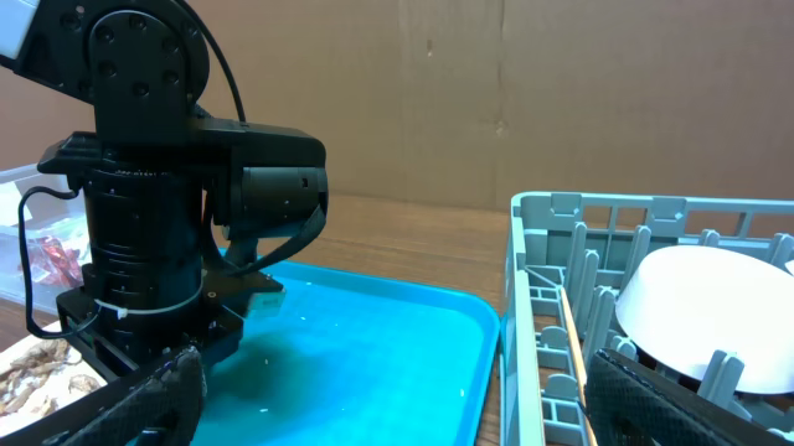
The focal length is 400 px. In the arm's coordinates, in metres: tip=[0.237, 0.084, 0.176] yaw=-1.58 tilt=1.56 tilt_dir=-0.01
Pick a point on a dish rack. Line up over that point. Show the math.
Dish rack: at (583, 237)
Spot straight below the gripper: below the image
Gap right in the image: about 0.179 m
Gap up in the image: about 0.277 m
Image right, in the arm's axes = (cos(yaw), sin(yaw)) = (cos(-1.58), sin(-1.58)) = (-0.009, -1.000)
Image up, in the arm's axes = (-sin(yaw), cos(yaw)) = (1.000, -0.009)
Move = gap right * image right + gap up * image up = 0.179 * (-0.009, -1.000) + 0.277 * (1.000, -0.009) = (0.275, -0.181) m
New position = tip + move = (0.237, 0.084) + (0.275, -0.181) = (0.512, -0.097) m
Length of the move = sqrt(0.275^2 + (-0.181)^2) = 0.329 m
Already lined up (within 0.02 m)? 0.329 >= 0.02, so no
